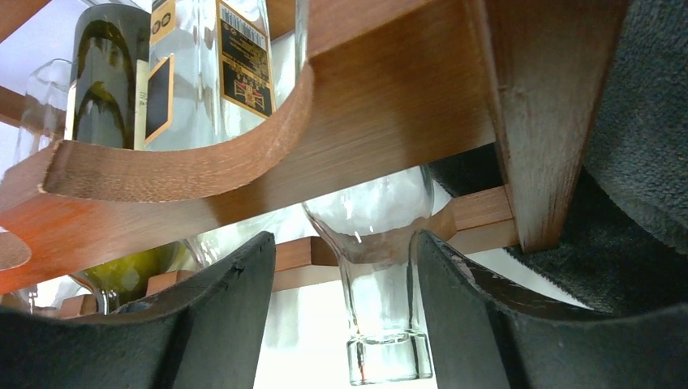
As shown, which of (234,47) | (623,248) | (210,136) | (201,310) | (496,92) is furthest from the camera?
(234,47)

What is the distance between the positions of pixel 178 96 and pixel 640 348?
0.223 metres

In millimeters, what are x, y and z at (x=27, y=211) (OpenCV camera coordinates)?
(-77, 4, 84)

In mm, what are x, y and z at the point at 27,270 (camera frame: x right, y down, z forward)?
(-111, 26, 120)

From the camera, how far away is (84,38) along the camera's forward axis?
263 millimetres

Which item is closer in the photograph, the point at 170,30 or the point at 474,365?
the point at 474,365

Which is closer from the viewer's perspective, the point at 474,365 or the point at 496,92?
the point at 496,92

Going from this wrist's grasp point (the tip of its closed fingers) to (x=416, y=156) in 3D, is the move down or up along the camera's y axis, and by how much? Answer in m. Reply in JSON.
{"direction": "up", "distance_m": 0.027}

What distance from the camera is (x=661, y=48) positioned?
89mm

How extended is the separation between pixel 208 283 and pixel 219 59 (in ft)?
0.507

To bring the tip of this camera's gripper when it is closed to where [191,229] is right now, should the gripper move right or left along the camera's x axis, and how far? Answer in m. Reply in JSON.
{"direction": "left", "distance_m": 0.043}

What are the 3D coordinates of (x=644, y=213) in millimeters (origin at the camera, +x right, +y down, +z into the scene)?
(93, 6, 110)

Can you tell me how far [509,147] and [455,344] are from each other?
59 millimetres

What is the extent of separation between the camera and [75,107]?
244 mm

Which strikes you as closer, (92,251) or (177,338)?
(177,338)

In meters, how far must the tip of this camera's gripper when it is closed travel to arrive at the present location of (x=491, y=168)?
0.085

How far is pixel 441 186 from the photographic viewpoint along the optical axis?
0.628ft

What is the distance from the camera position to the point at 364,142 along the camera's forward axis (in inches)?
2.70

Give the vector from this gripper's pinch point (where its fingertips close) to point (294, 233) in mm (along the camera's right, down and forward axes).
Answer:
(-34, 6, 80)

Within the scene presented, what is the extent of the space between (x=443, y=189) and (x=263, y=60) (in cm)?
14.8

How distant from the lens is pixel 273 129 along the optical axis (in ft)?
0.258

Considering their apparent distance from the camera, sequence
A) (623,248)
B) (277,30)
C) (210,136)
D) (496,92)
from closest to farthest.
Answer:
(496,92), (623,248), (210,136), (277,30)

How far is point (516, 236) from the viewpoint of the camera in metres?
0.155

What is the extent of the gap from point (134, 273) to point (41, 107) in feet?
0.649

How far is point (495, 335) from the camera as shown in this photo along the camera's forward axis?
0.070 meters

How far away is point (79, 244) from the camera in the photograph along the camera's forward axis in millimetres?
103

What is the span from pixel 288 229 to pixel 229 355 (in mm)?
143
